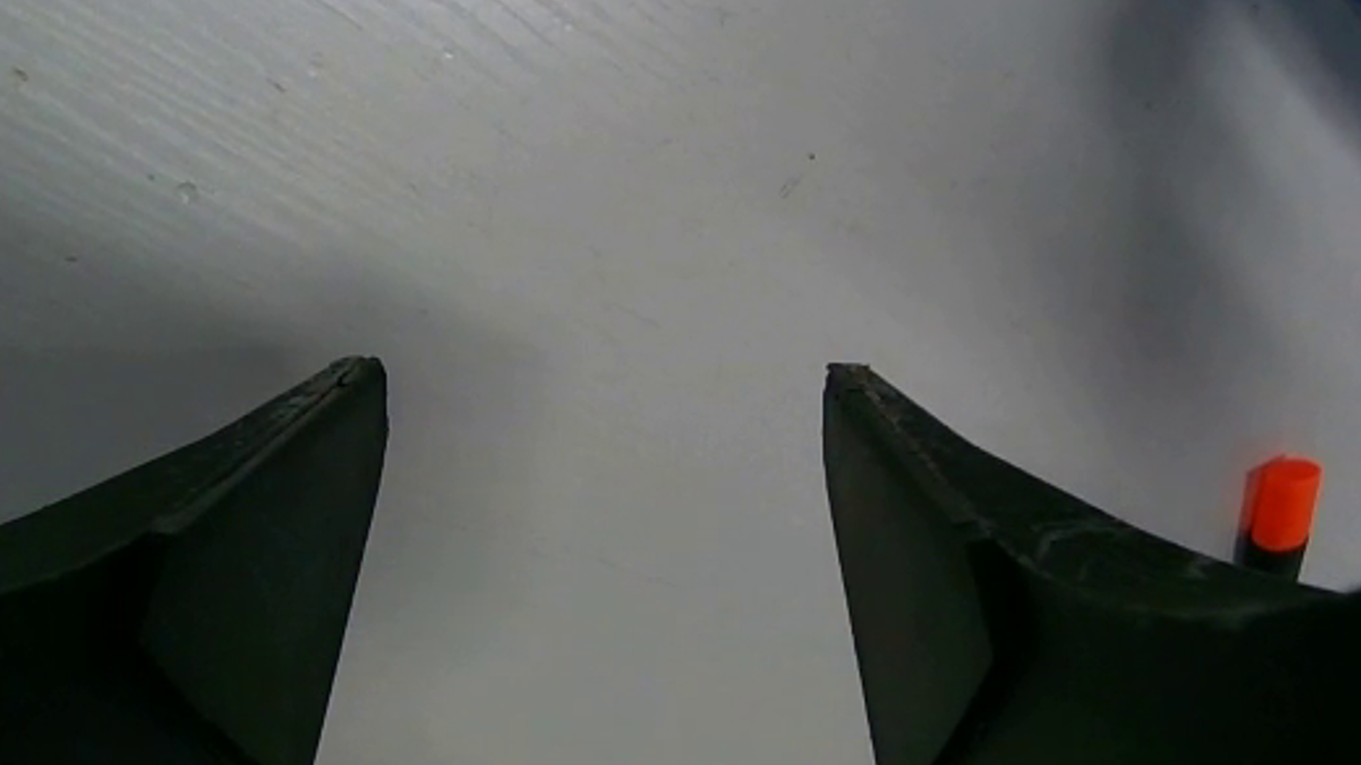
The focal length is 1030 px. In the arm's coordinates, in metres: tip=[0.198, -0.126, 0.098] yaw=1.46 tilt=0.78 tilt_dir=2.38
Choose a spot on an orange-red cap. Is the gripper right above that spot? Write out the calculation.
Orange-red cap: at (1281, 502)
Where the gripper would land: (407, 246)
Gap right in the image ≈ 0.345 m
Gap up in the image ≈ -0.152 m
Image right, in the arm's axes = (cos(yaw), sin(yaw)) = (cos(1.46), sin(1.46)) = (0.111, 0.994)
Image up, in the arm's axes = (-sin(yaw), cos(yaw)) = (-0.994, 0.111)
Move = gap right × image right + gap up × image up = 0.345 × (0.111, 0.994) + (-0.152) × (-0.994, 0.111) = (0.189, 0.326) m
Goal = tip + move = (0.198, -0.126) + (0.189, 0.326) = (0.387, 0.200) m
Distance to move = √(0.189² + 0.326²) = 0.377 m
Lined up (within 0.02 m)? 0.377 ≥ 0.02, so no
